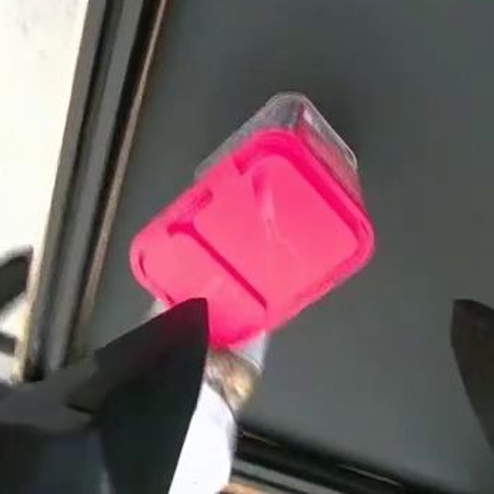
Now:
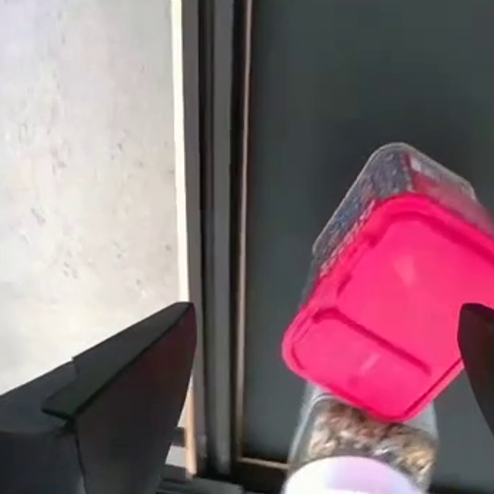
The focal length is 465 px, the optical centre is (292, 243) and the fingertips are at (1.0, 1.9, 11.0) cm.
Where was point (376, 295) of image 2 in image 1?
[232, 221]
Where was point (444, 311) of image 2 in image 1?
[292, 253]
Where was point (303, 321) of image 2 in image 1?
[156, 229]
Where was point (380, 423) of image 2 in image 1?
[212, 345]
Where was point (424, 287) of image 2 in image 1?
[277, 225]
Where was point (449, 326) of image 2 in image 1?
[294, 267]
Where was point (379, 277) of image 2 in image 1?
[238, 205]
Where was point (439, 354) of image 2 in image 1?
[278, 292]
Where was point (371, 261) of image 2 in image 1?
[234, 187]
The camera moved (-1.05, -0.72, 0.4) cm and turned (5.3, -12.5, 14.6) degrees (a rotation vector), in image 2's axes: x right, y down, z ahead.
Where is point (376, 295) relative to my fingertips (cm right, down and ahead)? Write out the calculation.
In image 1: (232, 221)
Lens distortion: small
Without the rotation = (232, 221) rotated by (-5.3, 12.5, -14.6) degrees = (335, 267)
Shift in x = 335 − 376 = -41 px
Pixels from centre = 335 − 292 = 43 px
Depth = (focal length × move right − pixels from centre × move ahead) ÷ shift = (465 × (-1.05) − 43 × 0.4) ÷ (-41) = (-488.25 − 17.2) ÷ (-41) = -505.45 ÷ (-41) = 12.3 cm
Right of the camera = (x − centre x) × depth ÷ focal length = (376 − 292) × 12.3 ÷ 465 = 2.2 cm
Down from the camera = (y − centre y) × depth ÷ focal length = (295 − 243) × 12.3 ÷ 465 = 1.4 cm
Offset = (right, down, depth) − fingertips = (2.2, 1.4, 12.3) − (1.0, 1.9, 11.0) = (1.2, -0.5, 1.3) cm
Is that point where the fingertips would close? maybe
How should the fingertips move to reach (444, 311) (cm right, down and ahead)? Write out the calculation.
In image 1: (292, 253)
Lens distortion: small
Without the rotation = (292, 253) rotated by (-5.3, 12.5, -14.6) degrees = (403, 283)
Shift in x = 403 − 444 = -41 px
Pixels from centre = 403 − 292 = 111 px
Depth = (focal length × move right − pixels from centre × move ahead) ÷ shift = (465 × (-1.05) − 111 × 0.4) ÷ (-41) = (-488.25 − 44.4) ÷ (-41) = -532.65 ÷ (-41) = 13.0 cm
Right of the camera = (x − centre x) × depth ÷ focal length = (444 − 292) × 13.0 ÷ 465 = 4.2 cm
Down from the camera = (y − centre y) × depth ÷ focal length = (311 − 243) × 13.0 ÷ 465 = 1.9 cm
Offset = (right, down, depth) − fingertips = (4.2, 1.9, 13.0) − (1.0, 1.9, 11.0) = (3.2, 0.0, 2.0) cm
Is that point where the fingertips would close? no
